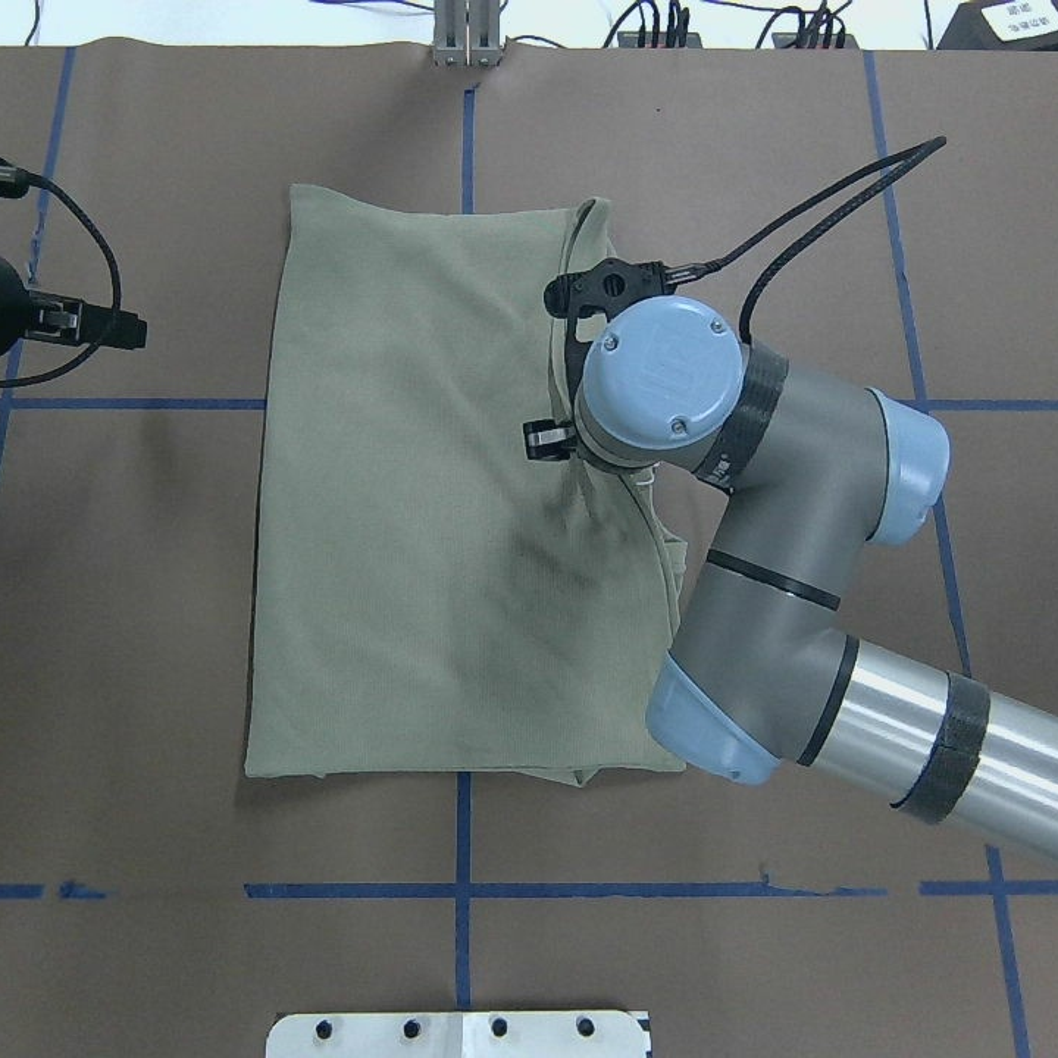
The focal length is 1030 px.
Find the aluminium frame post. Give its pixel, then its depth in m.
(466, 33), 0.986 m
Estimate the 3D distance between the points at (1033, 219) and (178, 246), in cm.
80.8
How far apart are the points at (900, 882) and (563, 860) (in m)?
0.250
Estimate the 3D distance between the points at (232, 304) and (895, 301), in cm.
60.5
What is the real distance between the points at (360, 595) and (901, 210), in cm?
62.7
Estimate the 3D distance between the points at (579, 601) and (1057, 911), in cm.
41.9
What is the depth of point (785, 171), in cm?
99.1
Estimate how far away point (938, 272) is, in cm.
95.0
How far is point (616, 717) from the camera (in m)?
0.801
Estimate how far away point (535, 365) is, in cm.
90.7
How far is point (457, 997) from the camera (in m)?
0.732
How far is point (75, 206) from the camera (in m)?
0.969
